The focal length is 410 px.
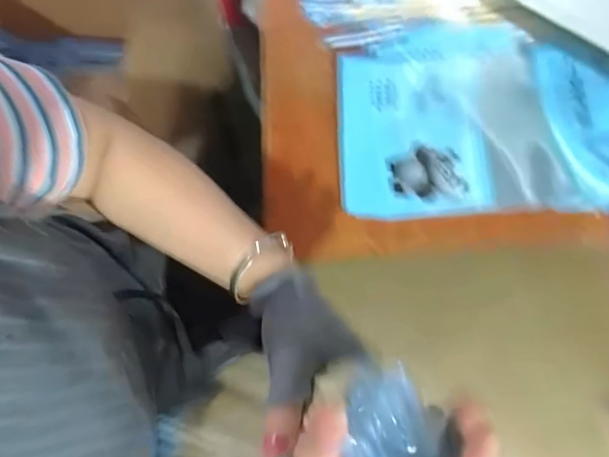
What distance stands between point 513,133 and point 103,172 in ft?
1.54

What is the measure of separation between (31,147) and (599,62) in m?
0.59

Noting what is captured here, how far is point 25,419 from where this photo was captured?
20.7 cm

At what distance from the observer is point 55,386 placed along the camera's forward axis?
0.714 feet

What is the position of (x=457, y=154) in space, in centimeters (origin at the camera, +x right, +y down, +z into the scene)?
(18.8, -9.0, 48.8)

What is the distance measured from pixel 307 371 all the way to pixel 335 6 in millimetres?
467

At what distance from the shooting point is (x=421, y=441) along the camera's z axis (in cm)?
20.7

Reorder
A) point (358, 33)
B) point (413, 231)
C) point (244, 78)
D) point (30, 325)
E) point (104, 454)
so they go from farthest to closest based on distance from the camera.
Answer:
point (244, 78) > point (358, 33) > point (413, 231) > point (104, 454) > point (30, 325)

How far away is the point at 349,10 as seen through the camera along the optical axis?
51.2 centimetres

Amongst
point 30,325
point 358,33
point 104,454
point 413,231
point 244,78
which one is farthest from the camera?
point 244,78

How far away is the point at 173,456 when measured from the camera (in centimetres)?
29.3

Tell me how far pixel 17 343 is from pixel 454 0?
55.5cm

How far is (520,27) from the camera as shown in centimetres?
49.9

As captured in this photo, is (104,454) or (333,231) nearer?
(104,454)

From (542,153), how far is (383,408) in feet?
1.41

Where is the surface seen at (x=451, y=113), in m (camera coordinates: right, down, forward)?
(0.187, -0.144, 0.505)

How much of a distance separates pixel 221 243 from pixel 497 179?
0.36 m

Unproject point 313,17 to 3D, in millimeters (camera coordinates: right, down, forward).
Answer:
(13, -272, 523)

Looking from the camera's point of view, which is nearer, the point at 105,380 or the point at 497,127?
the point at 105,380

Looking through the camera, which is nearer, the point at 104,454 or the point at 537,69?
the point at 104,454

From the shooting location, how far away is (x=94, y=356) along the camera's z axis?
9.55 inches

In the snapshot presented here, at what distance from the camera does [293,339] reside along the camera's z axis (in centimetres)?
25.6

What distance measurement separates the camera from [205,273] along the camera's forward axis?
33.2 cm
